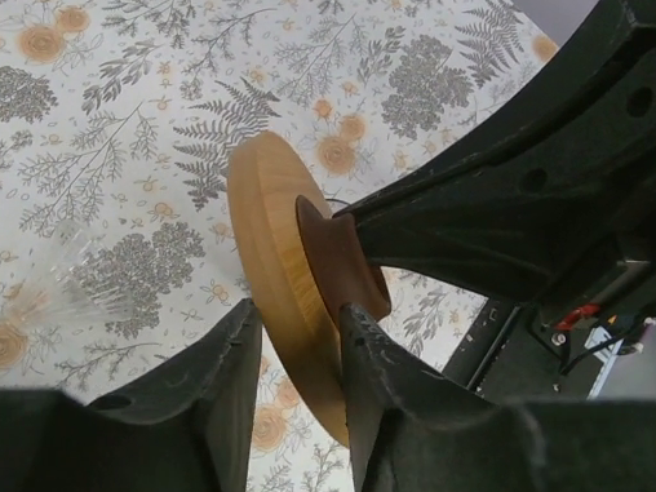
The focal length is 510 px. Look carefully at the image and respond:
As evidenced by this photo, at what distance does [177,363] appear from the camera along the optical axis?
0.09 metres

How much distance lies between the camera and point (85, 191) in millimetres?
457

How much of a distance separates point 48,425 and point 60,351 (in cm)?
45.0

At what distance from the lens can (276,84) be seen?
1.808 ft

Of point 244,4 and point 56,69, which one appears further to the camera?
point 244,4

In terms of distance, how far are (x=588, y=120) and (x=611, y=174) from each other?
0.02m

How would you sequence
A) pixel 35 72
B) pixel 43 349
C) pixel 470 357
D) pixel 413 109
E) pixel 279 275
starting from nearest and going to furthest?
pixel 279 275 → pixel 43 349 → pixel 35 72 → pixel 470 357 → pixel 413 109

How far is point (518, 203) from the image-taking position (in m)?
0.16

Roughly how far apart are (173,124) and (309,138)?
0.14 m

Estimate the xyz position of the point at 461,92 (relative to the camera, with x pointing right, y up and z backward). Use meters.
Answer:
(0.166, 0.192, -0.634)

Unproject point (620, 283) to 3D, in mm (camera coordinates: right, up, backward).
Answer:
(92, -12, -161)

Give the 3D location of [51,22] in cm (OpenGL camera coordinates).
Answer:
(-27.5, 22.2, -48.3)

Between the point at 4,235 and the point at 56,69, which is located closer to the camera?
the point at 4,235

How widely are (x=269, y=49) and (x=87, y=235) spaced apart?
282 millimetres

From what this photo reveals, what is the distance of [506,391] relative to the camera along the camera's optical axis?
0.55 metres

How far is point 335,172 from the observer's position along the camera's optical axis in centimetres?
54.9

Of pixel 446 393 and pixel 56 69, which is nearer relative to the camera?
pixel 446 393

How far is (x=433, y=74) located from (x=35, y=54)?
44.2 cm

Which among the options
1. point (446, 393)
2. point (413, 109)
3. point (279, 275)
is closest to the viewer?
point (446, 393)

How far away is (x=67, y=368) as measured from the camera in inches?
16.51

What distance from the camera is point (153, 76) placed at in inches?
19.88

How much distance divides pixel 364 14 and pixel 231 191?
54.0 centimetres

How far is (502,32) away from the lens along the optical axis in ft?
2.24
